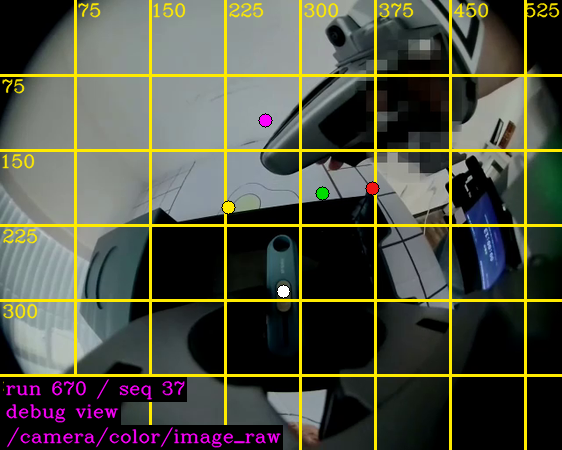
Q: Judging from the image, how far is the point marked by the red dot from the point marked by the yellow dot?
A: around 8.1 in
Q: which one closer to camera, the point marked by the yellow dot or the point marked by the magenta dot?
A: the point marked by the yellow dot
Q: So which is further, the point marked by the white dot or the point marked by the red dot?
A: the point marked by the red dot
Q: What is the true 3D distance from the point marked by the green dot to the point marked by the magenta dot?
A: around 9.4 in
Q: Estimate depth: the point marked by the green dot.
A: around 6.7 in
